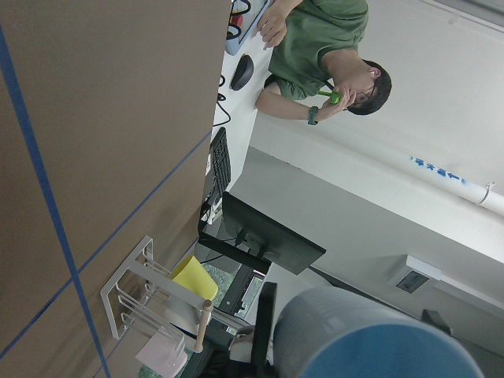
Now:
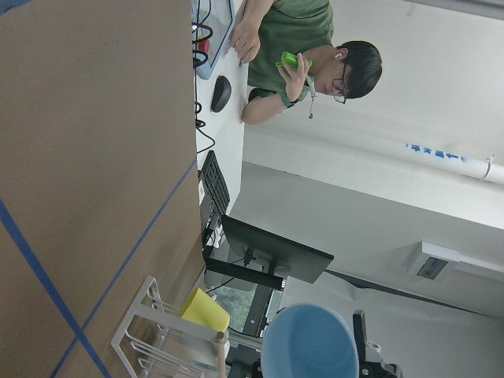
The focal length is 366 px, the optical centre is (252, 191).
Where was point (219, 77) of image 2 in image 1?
[243, 56]
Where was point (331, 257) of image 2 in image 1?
[323, 251]
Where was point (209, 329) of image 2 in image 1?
[197, 296]
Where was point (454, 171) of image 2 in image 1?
[452, 191]
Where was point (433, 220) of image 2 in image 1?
[422, 236]
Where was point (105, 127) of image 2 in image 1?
[136, 80]
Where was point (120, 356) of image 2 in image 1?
[105, 306]
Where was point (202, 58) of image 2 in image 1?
[235, 32]
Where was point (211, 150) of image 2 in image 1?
[223, 127]
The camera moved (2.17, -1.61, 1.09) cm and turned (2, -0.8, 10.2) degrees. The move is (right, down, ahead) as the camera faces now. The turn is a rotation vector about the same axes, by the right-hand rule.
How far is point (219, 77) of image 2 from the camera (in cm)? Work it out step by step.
Match in image 1: (243, 56)
Lens distortion: small
Corrected for the turn = (243, 56) rotated by (-2, 0.8, -10.2) degrees = (226, 74)
Disparity in x = 226 - 219 = 7 px, too small to triangulate
Depth by eye ≈ 106.8 cm
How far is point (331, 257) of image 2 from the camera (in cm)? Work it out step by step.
Match in image 1: (323, 251)
Lens distortion: small
Corrected for the turn = (323, 251) rotated by (-2, 0.8, -10.2) degrees = (339, 250)
Disparity in x = 339 - 331 = 8 px, too small to triangulate
Depth by eye ≈ 94.6 cm
